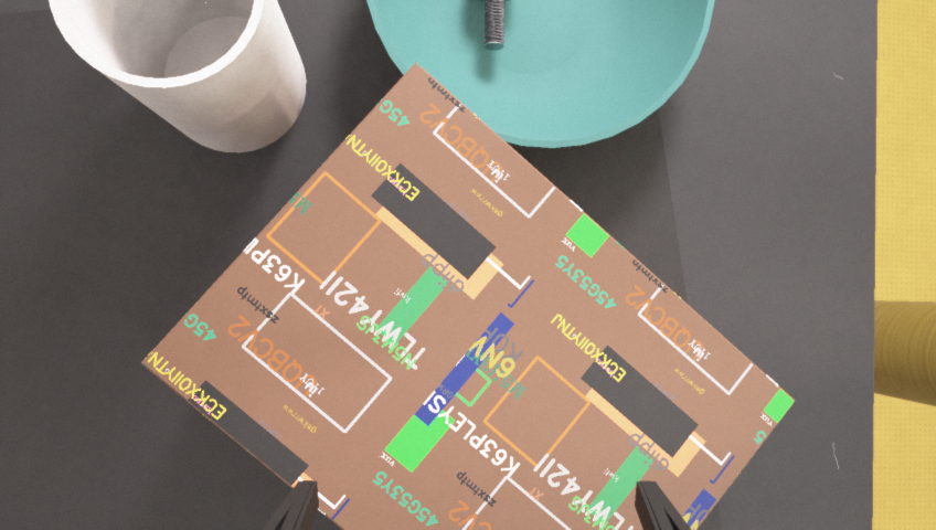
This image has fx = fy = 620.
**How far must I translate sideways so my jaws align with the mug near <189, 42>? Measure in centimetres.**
left by 13.7 cm

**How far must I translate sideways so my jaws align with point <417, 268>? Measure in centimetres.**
left by 2.0 cm

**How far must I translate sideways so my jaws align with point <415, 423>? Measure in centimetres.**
left by 2.1 cm

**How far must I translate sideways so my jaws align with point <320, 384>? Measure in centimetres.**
left by 5.3 cm

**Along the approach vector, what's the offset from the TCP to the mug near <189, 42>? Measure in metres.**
around 0.197 m

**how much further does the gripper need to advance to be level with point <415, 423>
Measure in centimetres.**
around 7.2 cm

